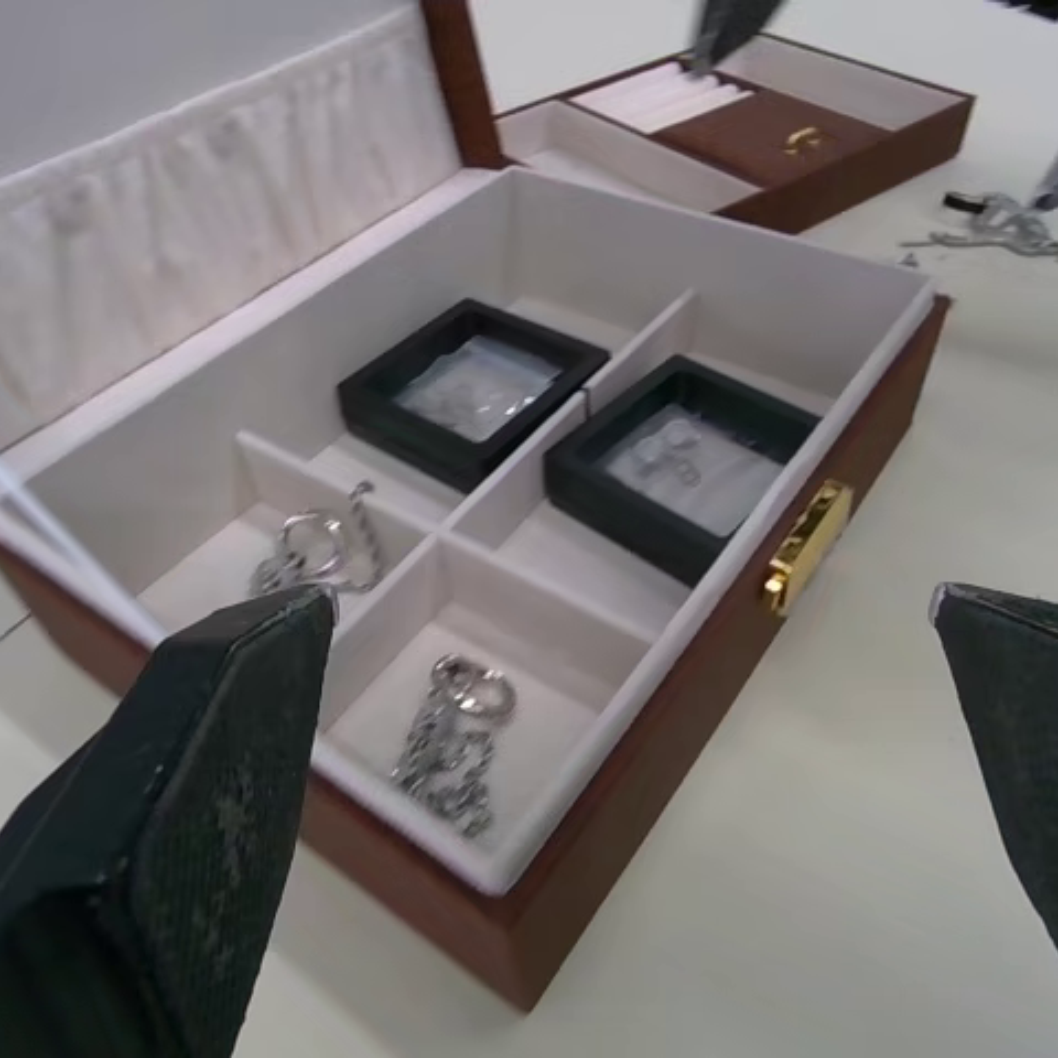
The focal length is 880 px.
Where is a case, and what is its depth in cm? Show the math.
Position in the image: (106, 342)
Edge pixels: (8, 179), (755, 663)
Size in pixels = √((755 − 8)² + (663 − 179)²) = 890 px
Actual size ≈ 23.3 cm
Depth = focal length × actual size ÷ size in pixels = 880 × 23.3 ÷ 890 = 23.0 cm
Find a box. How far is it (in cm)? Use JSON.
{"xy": [695, 397], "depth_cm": 30.2}
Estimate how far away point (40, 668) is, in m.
0.259
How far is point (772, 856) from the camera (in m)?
0.204
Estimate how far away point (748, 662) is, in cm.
22.9
